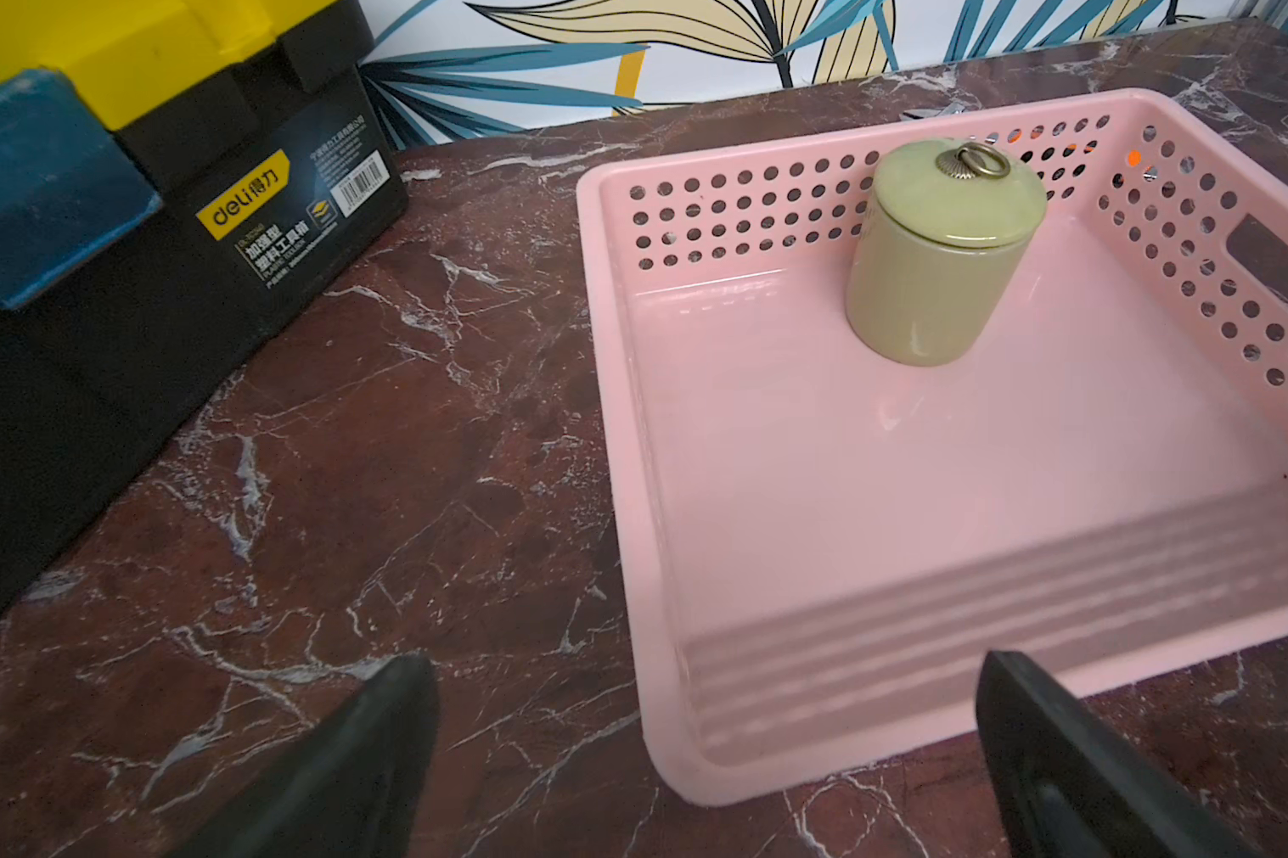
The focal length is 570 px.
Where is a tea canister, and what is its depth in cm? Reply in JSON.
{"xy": [958, 209], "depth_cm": 25.5}
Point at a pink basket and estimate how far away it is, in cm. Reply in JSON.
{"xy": [1195, 467], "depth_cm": 28.0}
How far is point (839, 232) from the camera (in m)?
0.352
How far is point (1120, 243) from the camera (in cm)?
35.8
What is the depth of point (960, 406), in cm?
30.2
